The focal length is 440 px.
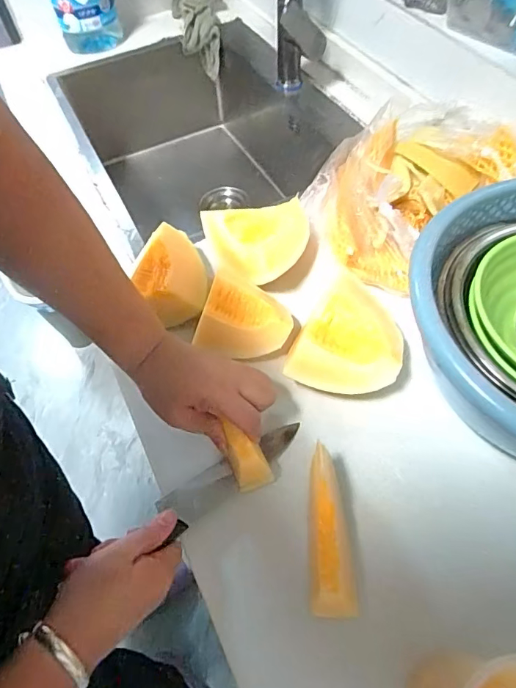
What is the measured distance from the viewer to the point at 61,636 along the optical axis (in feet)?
0.999

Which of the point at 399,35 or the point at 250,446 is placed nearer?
the point at 250,446

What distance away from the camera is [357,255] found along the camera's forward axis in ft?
1.722

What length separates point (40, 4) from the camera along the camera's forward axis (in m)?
0.945

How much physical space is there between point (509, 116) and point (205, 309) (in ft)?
1.573

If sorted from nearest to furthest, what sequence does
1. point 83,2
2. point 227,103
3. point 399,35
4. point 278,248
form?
point 278,248
point 399,35
point 83,2
point 227,103

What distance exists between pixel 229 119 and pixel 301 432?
36.36 inches

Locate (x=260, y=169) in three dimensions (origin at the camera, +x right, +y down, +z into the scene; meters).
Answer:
(0.007, -0.412, 1.032)

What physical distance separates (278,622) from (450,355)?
0.290 m

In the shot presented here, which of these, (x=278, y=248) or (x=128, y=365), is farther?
(x=278, y=248)

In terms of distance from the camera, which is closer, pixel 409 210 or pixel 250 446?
pixel 250 446

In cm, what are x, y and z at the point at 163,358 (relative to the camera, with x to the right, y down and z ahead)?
(-8.7, 1.3, 40.2)

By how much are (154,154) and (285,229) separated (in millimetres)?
699

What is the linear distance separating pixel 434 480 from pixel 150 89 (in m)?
1.089

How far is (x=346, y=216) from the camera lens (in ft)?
1.854

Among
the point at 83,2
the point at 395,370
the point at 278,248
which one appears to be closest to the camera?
the point at 395,370

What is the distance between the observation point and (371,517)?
16.06 inches

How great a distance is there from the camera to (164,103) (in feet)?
3.576

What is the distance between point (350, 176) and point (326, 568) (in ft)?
1.502

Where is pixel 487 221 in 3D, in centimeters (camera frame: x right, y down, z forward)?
(25.2, -13.5, 48.2)

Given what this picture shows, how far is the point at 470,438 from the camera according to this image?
0.434m

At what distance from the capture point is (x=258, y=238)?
534mm

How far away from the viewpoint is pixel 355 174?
0.565 m
